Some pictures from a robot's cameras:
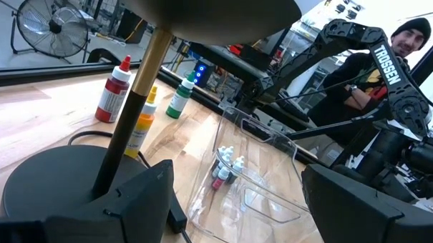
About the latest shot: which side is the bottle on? left
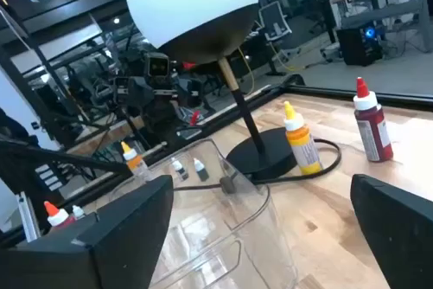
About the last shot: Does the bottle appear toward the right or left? right
